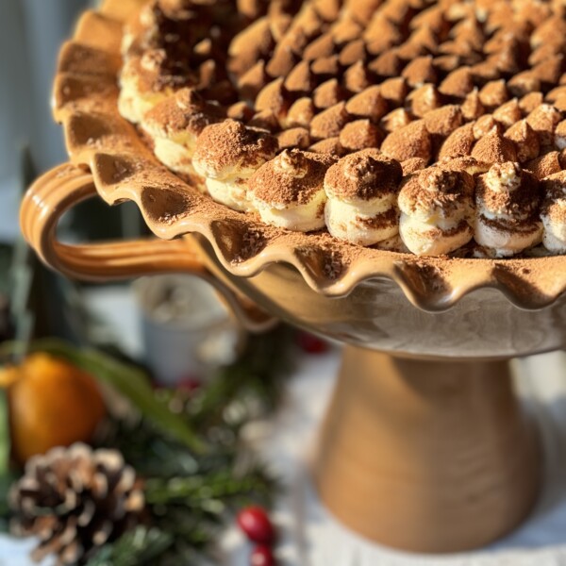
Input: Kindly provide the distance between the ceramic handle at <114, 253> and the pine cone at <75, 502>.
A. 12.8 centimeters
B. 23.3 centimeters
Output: A
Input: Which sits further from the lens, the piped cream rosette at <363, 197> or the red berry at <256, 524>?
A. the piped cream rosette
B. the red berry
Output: B
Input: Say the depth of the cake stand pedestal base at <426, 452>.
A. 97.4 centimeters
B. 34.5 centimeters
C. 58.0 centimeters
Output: C
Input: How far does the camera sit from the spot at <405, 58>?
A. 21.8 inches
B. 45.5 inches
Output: A
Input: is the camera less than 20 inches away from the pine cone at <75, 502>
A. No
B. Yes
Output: A
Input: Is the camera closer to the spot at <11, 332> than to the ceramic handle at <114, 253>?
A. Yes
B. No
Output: B
